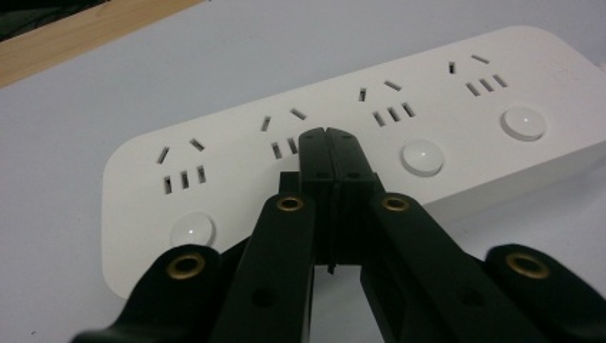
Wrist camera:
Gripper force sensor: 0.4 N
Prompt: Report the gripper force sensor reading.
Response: 0.4 N

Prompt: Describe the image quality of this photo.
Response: Somewhat dim and slightly grainy.

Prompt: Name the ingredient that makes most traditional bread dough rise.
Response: Yeast

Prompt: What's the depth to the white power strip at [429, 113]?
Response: Approx. 123 mm

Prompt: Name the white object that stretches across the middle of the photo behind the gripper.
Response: It is a power strip with several outlets and round buttons.

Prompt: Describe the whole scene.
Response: A black gripper with its fingers closed reaches in from the bottom of the view. In front of it, a white object with slotted sockets and round buttons lies on a pale surface. A strip of wood-coloured material shows in the top left corner.

